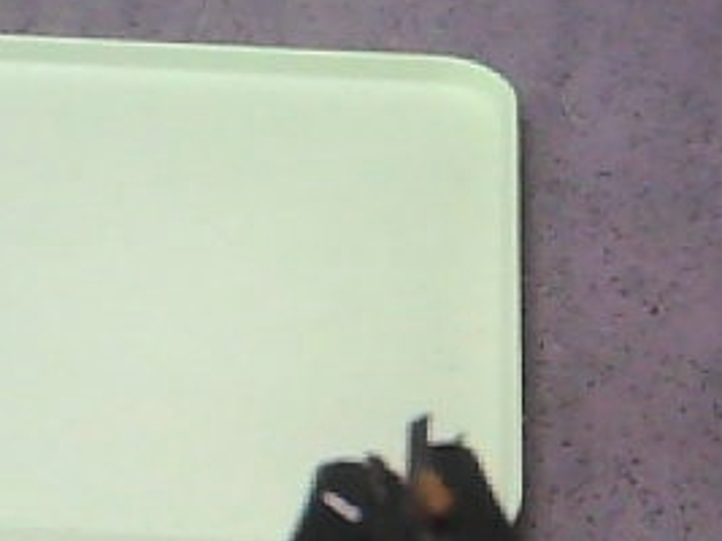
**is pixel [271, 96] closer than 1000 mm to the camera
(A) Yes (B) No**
A

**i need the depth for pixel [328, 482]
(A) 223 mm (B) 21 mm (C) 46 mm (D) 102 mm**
D

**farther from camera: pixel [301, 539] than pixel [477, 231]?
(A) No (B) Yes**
A

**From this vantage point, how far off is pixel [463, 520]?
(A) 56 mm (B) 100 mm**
B

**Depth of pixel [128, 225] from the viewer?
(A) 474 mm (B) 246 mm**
A

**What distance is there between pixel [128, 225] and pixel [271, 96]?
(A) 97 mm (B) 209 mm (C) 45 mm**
A

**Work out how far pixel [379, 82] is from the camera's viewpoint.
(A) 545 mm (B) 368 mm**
A

